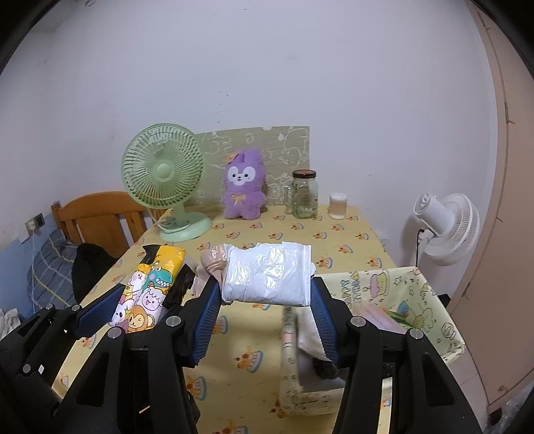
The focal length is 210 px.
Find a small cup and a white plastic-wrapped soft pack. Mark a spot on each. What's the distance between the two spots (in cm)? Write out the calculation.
Small cup: pixel (338, 206), depth ≈ 60.3 cm
White plastic-wrapped soft pack: pixel (267, 275), depth ≈ 11.2 cm
Offset in the image plane ≈ 24.3 cm
Depth offset = 60.3 - 11.2 = 49.1 cm
Distance = sqrt(offset in the image plane^2 + depth offset^2) = sqrt(24.3^2 + 49.1^2) = 54.8 cm
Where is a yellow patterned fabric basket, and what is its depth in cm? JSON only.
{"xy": [414, 293], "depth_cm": 22.5}
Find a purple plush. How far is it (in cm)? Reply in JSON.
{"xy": [243, 185], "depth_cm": 61.7}
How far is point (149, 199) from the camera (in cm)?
45.2
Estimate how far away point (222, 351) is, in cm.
25.7
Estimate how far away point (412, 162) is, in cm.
61.8
